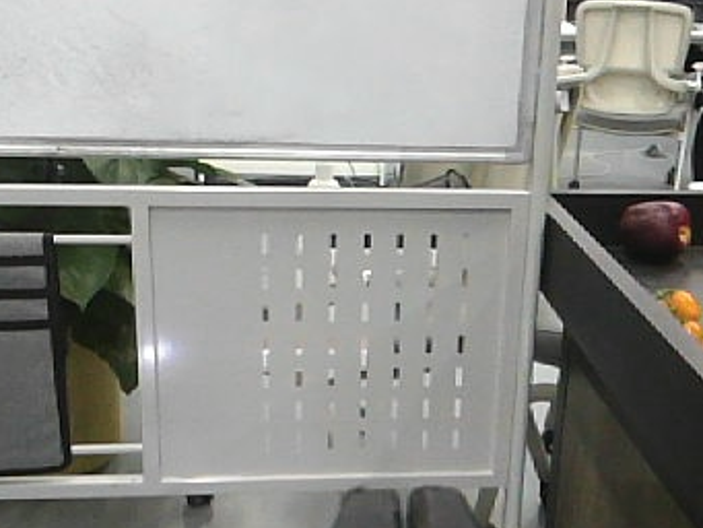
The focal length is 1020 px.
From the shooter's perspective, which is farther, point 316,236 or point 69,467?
point 69,467

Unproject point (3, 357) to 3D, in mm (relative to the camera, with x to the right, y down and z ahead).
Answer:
(-399, 109, 1194)

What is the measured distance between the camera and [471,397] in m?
1.259

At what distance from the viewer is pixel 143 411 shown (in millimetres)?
1232

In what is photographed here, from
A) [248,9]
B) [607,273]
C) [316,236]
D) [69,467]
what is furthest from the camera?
[69,467]

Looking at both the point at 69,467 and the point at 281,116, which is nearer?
the point at 281,116

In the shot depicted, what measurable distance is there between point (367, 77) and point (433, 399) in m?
0.401

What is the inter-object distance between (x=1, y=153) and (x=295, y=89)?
12.82 inches

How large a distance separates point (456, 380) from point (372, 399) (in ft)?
0.351

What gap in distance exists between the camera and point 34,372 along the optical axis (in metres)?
1.201

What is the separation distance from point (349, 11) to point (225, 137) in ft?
0.635

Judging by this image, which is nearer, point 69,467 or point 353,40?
point 353,40

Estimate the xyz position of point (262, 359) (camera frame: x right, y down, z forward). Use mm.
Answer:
(-107, 116, 1232)

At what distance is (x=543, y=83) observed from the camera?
1145 millimetres

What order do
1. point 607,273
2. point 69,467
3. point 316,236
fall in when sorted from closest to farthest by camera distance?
1. point 607,273
2. point 316,236
3. point 69,467

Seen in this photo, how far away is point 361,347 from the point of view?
123.4cm

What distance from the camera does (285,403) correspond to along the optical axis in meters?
1.251

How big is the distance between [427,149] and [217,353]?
13.72 inches

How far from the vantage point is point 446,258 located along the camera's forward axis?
3.952 feet

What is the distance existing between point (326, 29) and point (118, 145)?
0.261 metres

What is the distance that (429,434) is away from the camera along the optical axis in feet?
4.171

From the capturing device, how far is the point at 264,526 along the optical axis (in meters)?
1.953

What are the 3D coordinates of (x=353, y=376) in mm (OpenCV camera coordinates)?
(2, 138, 1244)
